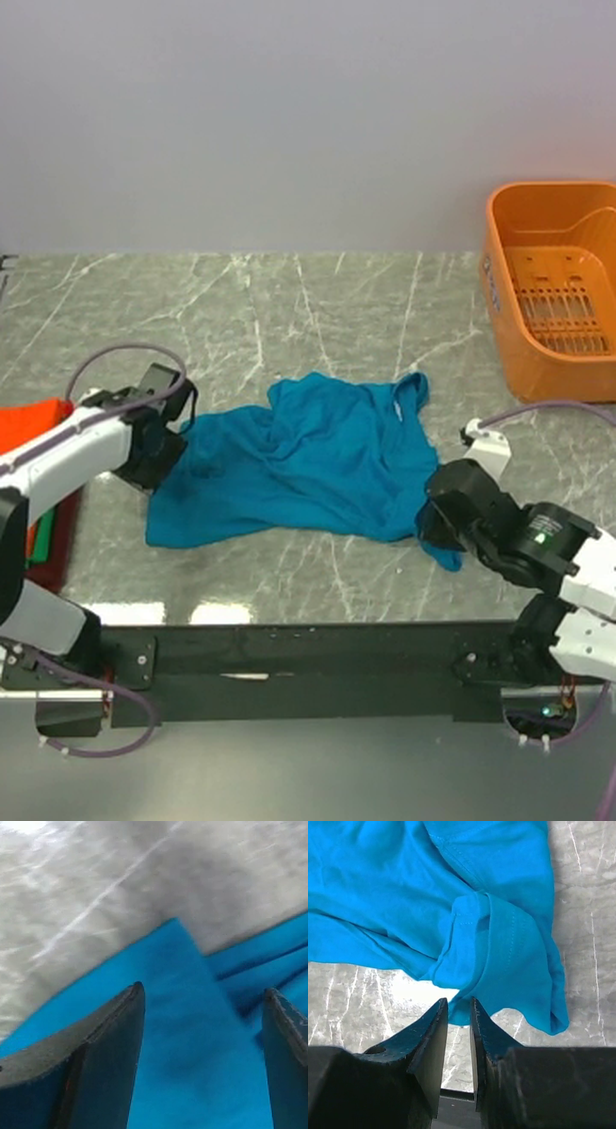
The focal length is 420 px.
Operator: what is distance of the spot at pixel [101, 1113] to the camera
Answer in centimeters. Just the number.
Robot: 10.3
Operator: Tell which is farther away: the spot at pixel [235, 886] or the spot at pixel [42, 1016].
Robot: spot at pixel [42, 1016]
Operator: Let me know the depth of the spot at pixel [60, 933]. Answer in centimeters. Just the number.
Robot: 16.5
